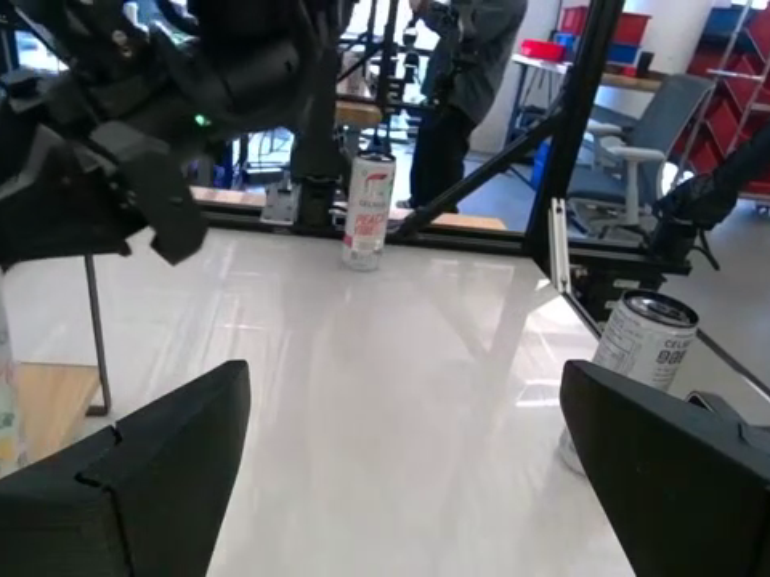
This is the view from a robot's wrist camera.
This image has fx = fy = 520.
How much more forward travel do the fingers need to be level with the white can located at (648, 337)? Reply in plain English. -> For the fingertips to be even with the white can located at (648, 337), the arm must advance 23.4 centimetres.
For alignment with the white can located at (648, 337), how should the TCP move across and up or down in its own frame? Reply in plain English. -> To center the white can located at (648, 337) on the tool axis, the gripper moves 19.2 centimetres right and 9.7 centimetres down.
